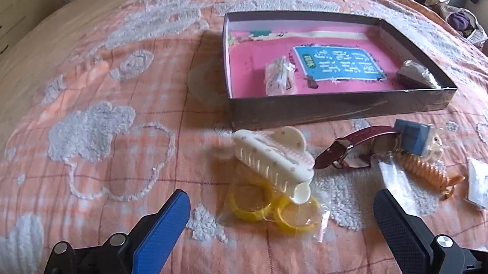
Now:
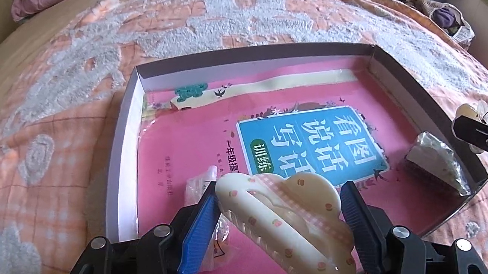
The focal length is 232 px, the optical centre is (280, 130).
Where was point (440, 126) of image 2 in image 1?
[423, 63]
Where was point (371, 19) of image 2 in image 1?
[385, 10]
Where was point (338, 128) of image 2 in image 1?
[354, 56]
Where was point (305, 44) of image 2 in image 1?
[334, 13]
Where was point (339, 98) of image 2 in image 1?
[356, 45]
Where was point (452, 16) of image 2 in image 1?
[466, 20]
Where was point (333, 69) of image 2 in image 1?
[353, 32]
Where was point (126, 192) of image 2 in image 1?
[227, 65]
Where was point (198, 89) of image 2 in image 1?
[266, 32]
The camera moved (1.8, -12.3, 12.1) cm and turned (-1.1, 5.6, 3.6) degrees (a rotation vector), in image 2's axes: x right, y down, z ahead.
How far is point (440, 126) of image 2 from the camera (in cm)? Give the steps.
Same point in image 1: (423, 63)
Lens distortion: too large to triangulate
Depth ≈ 20.7 cm
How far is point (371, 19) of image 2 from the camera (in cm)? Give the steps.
Same point in image 1: (385, 10)
Lens distortion: too large to triangulate
Depth ≈ 46.2 cm
